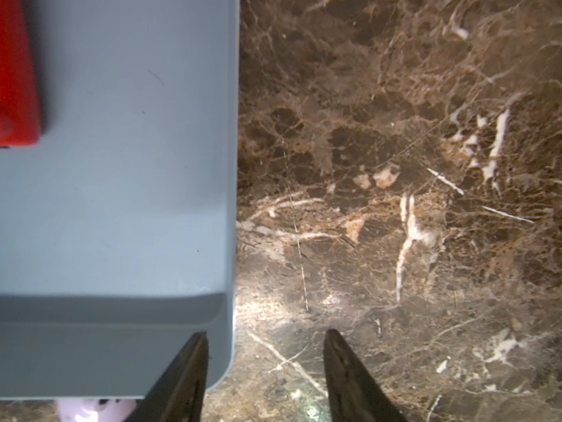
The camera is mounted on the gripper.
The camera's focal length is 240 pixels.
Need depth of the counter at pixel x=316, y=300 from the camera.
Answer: 6.5in
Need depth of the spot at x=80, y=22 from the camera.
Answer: 4.4in
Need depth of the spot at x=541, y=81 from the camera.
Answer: 6.0in
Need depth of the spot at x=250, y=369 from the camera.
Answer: 6.8in
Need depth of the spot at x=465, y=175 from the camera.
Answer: 6.3in
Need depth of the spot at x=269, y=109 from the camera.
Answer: 5.3in
